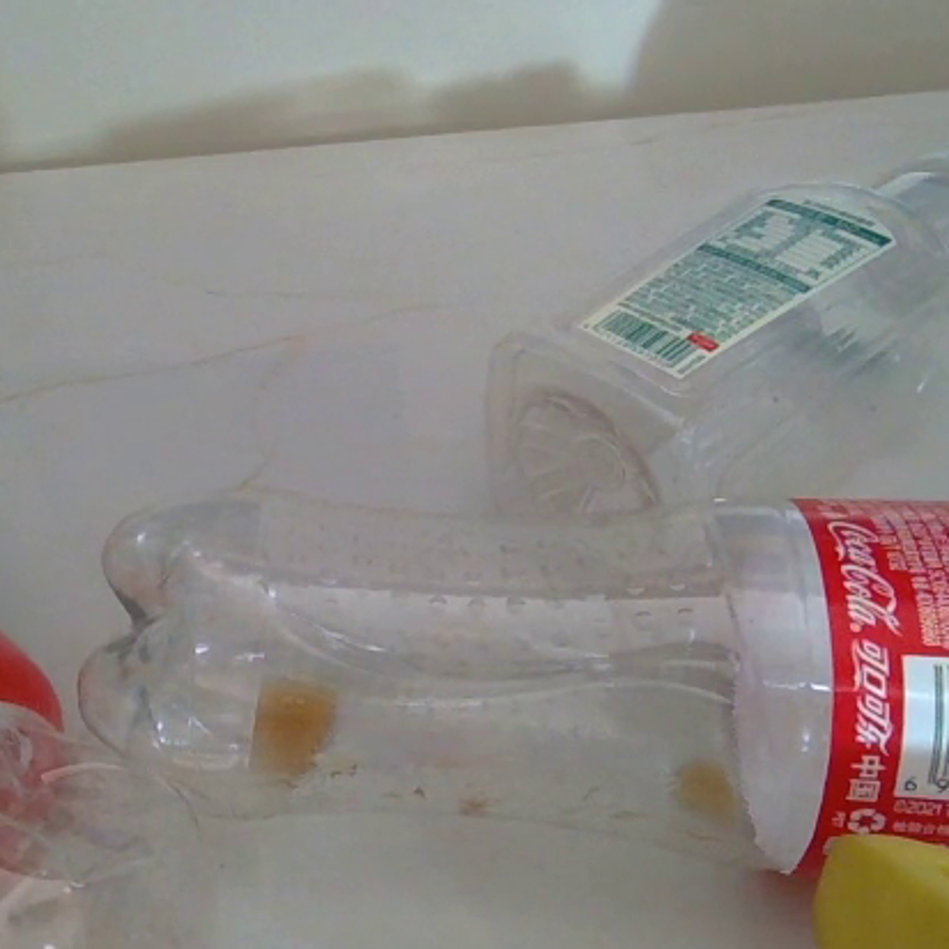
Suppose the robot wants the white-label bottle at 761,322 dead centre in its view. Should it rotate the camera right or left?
right
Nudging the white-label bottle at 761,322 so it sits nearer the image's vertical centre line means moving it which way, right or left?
left
